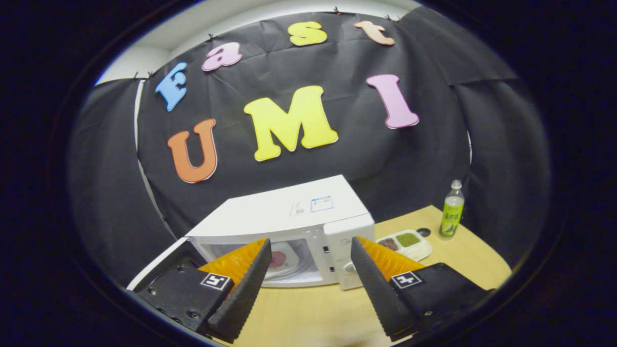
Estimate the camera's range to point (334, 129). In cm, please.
~62.9 cm
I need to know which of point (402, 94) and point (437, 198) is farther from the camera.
point (437, 198)
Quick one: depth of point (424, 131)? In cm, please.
~58.5 cm
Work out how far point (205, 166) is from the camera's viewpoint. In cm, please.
~62.4 cm
